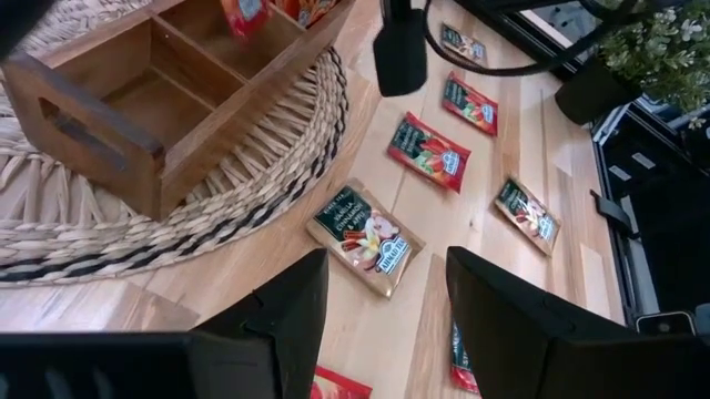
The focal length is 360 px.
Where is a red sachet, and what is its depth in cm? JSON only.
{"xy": [419, 147], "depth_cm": 33.6}
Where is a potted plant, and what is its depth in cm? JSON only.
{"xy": [651, 60], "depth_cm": 41.2}
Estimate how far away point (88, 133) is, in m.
0.172
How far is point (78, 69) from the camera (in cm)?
17.6
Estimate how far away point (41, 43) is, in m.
0.218
